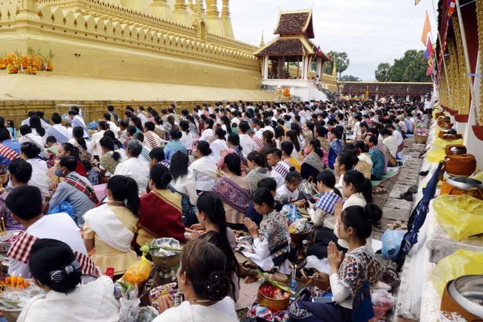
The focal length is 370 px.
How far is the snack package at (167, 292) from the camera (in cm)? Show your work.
Endpoints: (149, 300), (182, 292)
Physical span ≈ 27.2 cm
Span in pixels = sqrt((182 - 149)^2 + (300 - 292)^2) = 34 px
Distance = focal length * physical span / span in pixels = 370 * 27.2 / 34 = 296.0 cm
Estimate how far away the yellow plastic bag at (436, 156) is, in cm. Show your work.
Endpoints: (426, 155), (445, 155)
Physical span ≈ 26.3 cm
Span in pixels = 445 - 426 = 19 px
Distance = focal length * physical span / span in pixels = 370 * 26.3 / 19 = 512.2 cm
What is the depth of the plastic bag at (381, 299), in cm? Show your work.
Endpoints: (371, 299), (394, 299)
Physical span ≈ 22.6 cm
Span in pixels = 394 - 371 = 23 px
Distance = focal length * physical span / span in pixels = 370 * 22.6 / 23 = 363.6 cm
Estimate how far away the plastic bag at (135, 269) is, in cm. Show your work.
Endpoints: (145, 257), (124, 281)
Physical span ≈ 27.7 cm
Span in pixels = sqrt((145 - 124)^2 + (281 - 257)^2) = 32 px
Distance = focal length * physical span / span in pixels = 370 * 27.7 / 32 = 320.3 cm
